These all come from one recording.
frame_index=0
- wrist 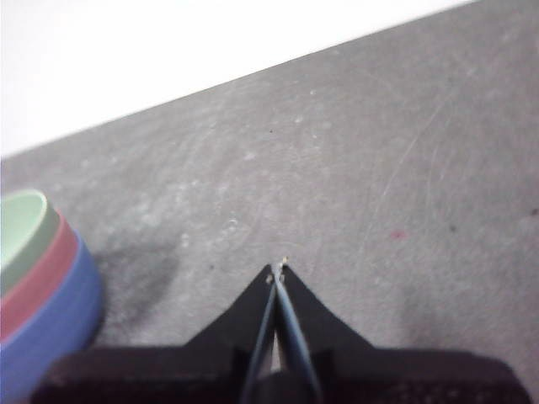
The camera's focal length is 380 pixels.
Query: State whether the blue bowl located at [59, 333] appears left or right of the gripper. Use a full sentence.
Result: Relative to the gripper, the blue bowl located at [59, 333] is on the left.
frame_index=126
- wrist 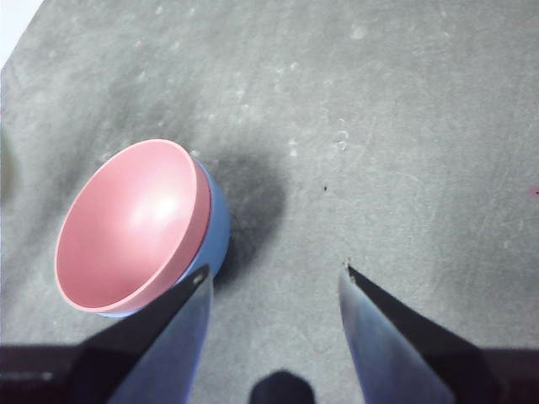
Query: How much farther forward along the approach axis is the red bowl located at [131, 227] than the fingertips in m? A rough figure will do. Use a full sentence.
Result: The forward offset of the red bowl located at [131, 227] from the gripper's fingertips along the approach axis is 0.22 m.
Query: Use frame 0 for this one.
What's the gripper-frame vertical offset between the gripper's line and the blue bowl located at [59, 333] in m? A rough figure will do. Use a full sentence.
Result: In the eye-in-hand camera, the up/down gap between the gripper's aim and the blue bowl located at [59, 333] is 0.10 m down.
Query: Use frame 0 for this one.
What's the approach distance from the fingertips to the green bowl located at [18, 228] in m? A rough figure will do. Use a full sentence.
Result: The remaining forward travel before the fingers are even with the green bowl located at [18, 228] is 0.16 m.
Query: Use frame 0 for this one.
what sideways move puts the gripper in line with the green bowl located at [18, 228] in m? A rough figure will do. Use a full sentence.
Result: The lateral offset of the green bowl located at [18, 228] from the gripper fingertips is 0.21 m to the left.
